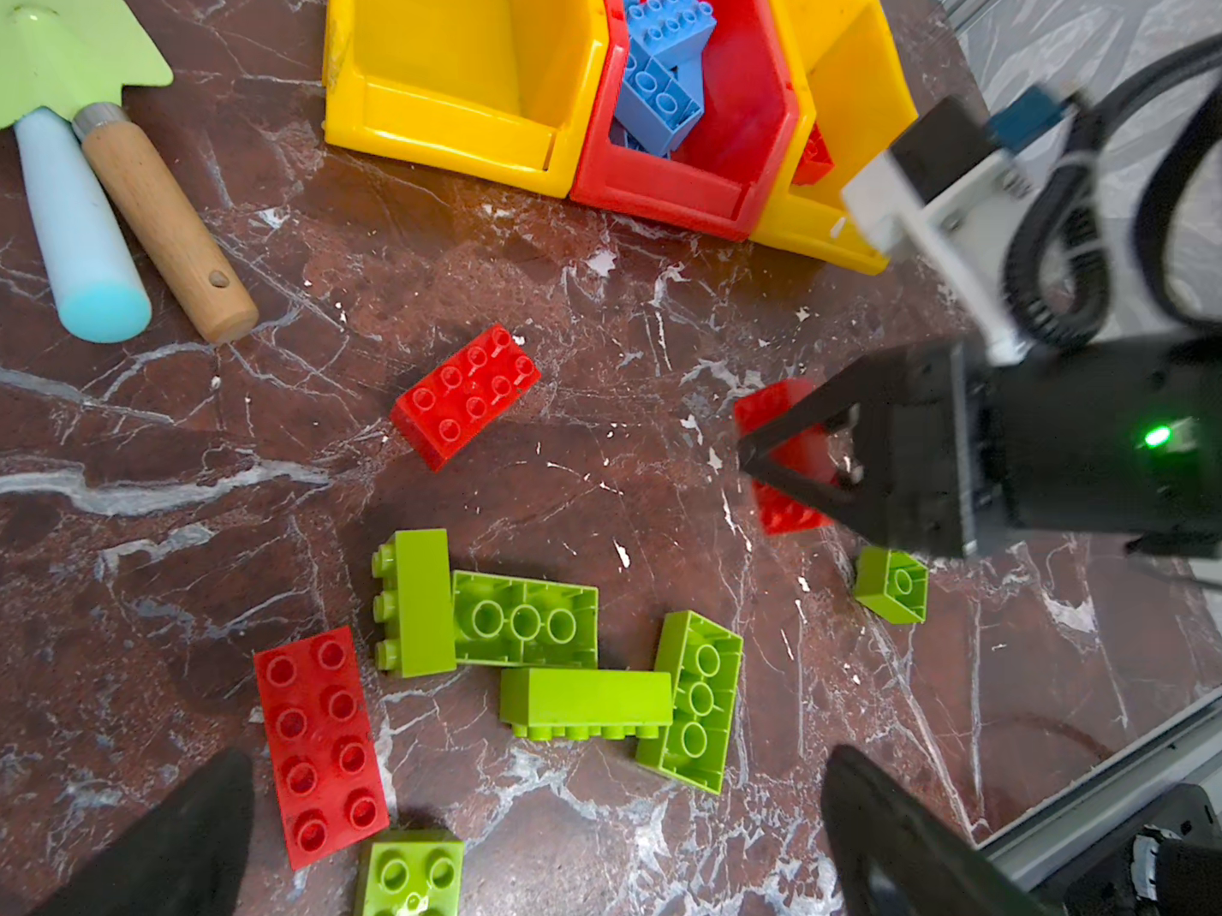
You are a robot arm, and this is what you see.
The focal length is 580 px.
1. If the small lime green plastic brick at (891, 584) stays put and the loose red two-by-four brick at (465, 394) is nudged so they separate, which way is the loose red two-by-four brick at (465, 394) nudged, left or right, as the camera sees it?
left
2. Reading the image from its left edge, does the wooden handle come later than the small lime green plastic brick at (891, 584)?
no
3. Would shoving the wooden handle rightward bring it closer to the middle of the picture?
yes
